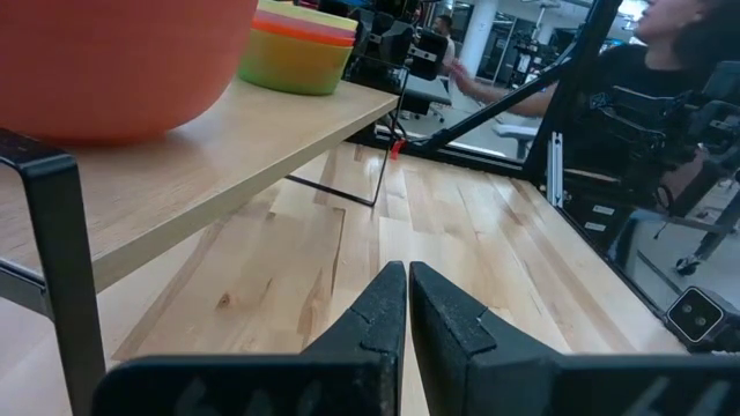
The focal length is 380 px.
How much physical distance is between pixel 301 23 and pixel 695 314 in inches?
18.22

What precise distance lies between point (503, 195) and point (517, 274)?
251 millimetres

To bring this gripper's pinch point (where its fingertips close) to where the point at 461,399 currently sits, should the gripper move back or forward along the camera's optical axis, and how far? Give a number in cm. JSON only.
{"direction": "back", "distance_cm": 4.7}

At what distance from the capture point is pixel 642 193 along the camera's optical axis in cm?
75.6

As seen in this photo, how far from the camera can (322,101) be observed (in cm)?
32.9

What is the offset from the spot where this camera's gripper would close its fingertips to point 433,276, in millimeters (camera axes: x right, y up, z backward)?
(5, 3, 16)

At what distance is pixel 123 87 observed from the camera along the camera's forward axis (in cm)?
13.4

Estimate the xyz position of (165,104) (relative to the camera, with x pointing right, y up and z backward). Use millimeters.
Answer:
(-84, 43, -150)

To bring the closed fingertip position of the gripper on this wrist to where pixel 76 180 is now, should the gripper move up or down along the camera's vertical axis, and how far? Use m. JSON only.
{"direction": "up", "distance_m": 0.026}

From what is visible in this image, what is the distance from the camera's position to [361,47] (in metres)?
0.489

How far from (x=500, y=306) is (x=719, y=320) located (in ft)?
0.663

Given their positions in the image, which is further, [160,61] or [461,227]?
[461,227]

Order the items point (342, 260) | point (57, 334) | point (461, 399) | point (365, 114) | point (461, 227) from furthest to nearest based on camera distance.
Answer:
point (461, 227) > point (342, 260) > point (365, 114) > point (57, 334) > point (461, 399)

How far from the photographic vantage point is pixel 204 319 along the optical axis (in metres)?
0.276

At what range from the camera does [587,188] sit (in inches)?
30.47

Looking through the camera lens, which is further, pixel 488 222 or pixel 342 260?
pixel 488 222

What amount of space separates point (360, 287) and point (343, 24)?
0.235 m

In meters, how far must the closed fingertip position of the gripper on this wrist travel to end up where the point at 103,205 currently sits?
0.105

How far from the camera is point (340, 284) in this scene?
0.346 meters

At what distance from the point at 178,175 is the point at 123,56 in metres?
0.048

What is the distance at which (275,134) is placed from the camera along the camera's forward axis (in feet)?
0.742

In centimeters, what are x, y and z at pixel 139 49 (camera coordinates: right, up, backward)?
(-8.0, 5.6, -12.7)

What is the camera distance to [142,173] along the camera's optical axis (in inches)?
5.89

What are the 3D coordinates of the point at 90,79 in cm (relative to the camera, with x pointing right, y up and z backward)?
(-9.6, 4.5, -12.6)

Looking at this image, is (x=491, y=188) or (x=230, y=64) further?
(x=491, y=188)

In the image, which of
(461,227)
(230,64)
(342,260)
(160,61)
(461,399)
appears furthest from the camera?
(461,227)

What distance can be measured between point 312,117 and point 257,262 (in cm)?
15.0
